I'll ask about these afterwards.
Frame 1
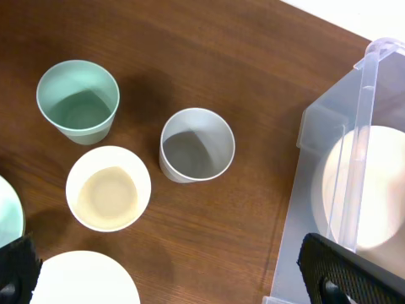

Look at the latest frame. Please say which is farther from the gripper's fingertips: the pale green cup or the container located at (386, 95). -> The container
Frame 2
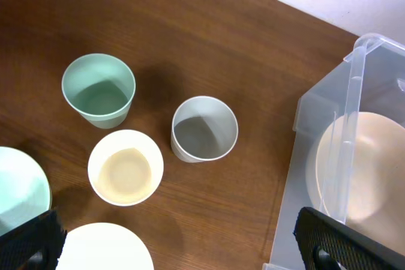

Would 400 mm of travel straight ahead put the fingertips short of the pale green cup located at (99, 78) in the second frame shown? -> No
